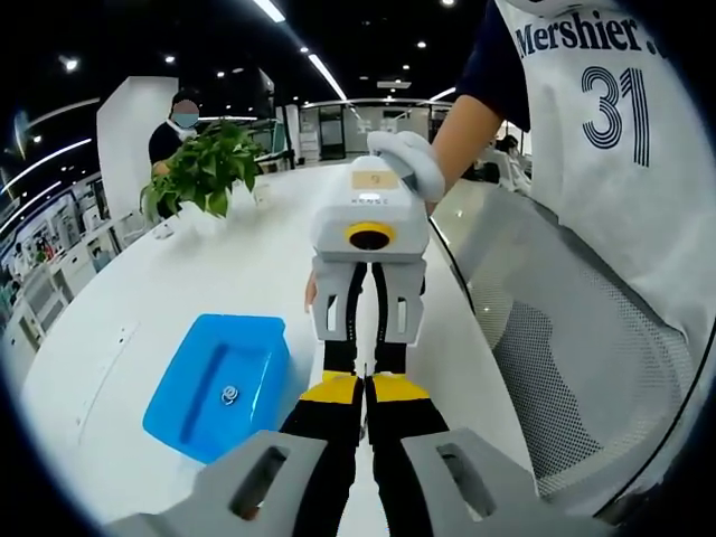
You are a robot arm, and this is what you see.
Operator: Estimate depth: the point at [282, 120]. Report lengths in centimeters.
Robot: 150.0 cm.
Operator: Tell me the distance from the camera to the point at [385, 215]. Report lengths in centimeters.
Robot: 12.3 cm.
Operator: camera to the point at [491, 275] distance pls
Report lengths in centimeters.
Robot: 33.0 cm.
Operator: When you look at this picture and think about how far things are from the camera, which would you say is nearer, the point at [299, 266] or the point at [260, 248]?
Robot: The point at [299, 266].
